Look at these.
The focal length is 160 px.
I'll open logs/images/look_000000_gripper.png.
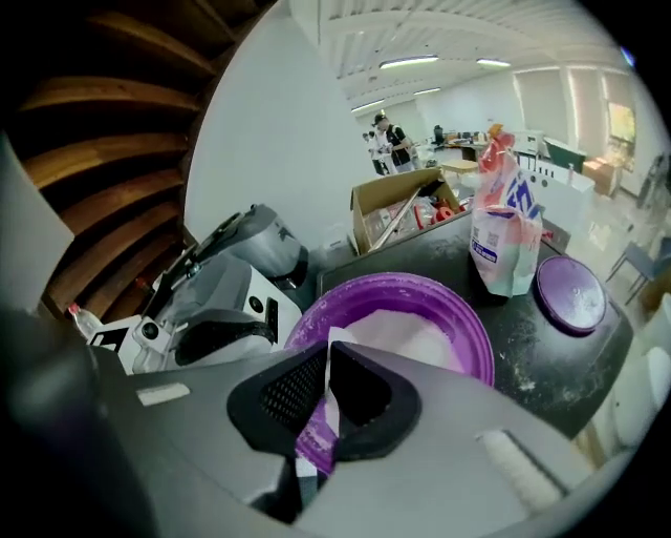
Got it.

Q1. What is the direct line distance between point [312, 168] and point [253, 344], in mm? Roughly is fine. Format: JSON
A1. {"estimate_mm": 1206}

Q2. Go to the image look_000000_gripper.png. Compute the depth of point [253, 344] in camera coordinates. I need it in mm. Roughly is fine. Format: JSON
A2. {"estimate_mm": 97}

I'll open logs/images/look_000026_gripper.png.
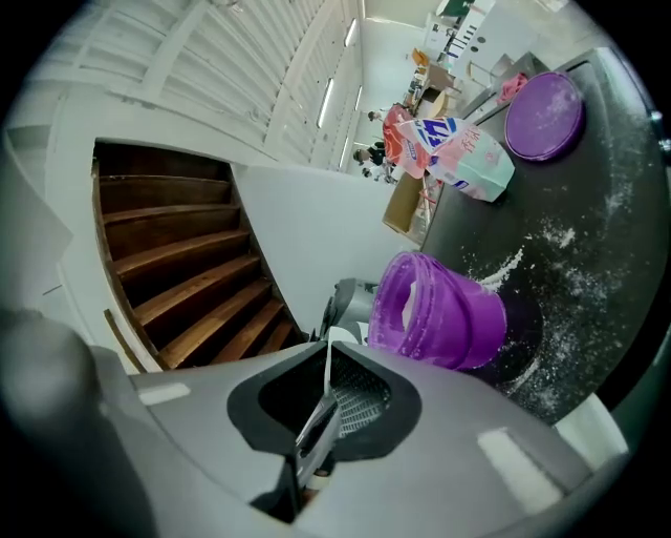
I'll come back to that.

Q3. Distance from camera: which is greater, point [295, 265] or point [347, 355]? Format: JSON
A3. {"estimate": "point [295, 265]"}

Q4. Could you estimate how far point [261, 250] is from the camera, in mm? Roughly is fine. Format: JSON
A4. {"estimate_mm": 1534}

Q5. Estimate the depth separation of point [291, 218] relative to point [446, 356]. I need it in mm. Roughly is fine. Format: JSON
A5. {"estimate_mm": 1275}

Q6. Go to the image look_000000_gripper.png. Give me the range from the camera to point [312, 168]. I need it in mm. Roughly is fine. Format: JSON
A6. {"estimate_mm": 1039}

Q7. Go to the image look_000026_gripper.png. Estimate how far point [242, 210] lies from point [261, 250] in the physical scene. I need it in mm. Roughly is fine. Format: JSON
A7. {"estimate_mm": 443}

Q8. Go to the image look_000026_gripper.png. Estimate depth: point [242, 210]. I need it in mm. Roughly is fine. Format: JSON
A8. {"estimate_mm": 1407}

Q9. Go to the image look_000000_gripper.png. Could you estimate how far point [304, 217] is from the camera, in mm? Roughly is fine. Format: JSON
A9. {"estimate_mm": 1231}

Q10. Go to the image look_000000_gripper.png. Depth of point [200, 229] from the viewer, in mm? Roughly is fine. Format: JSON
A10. {"estimate_mm": 1183}

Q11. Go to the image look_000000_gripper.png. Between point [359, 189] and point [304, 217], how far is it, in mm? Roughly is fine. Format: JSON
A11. {"estimate_mm": 592}

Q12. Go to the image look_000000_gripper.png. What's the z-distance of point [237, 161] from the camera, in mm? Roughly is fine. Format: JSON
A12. {"estimate_mm": 921}

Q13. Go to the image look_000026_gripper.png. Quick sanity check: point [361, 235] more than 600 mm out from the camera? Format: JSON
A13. {"estimate": true}

